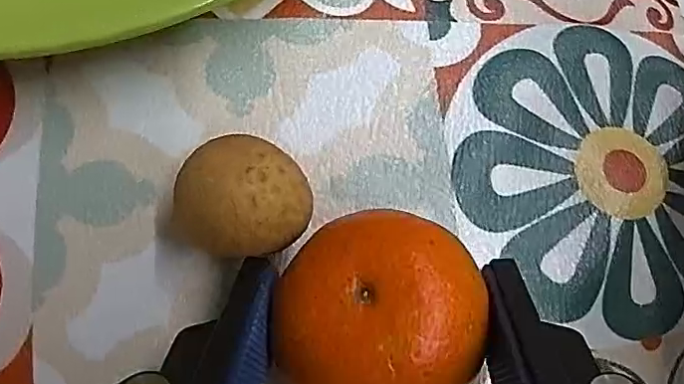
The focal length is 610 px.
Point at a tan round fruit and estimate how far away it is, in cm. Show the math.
Location: (244, 200)
Endpoints: (174, 195), (312, 195)
Size in pixels = 312 - 174 = 138 px
Real size ≈ 2.7 cm
Depth = focal length * real size / size in pixels = 610 * 2.7 / 138 = 11.9 cm
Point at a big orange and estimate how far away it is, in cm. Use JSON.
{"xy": [376, 321], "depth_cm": 9.4}
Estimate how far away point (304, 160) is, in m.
0.142
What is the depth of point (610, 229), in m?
0.149
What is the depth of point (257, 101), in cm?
14.5
